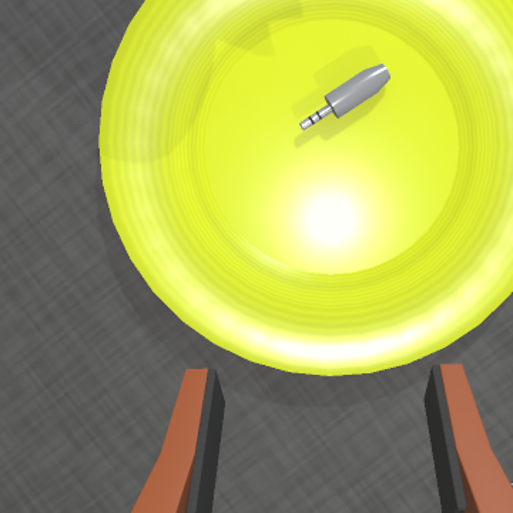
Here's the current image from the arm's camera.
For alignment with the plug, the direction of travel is right.
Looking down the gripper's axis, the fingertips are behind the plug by 119 mm.
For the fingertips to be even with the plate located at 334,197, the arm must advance 100 mm.
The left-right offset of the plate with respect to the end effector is 6 mm to the right.
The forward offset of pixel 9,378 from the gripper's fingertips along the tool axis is 54 mm.
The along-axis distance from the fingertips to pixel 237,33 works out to 143 mm.
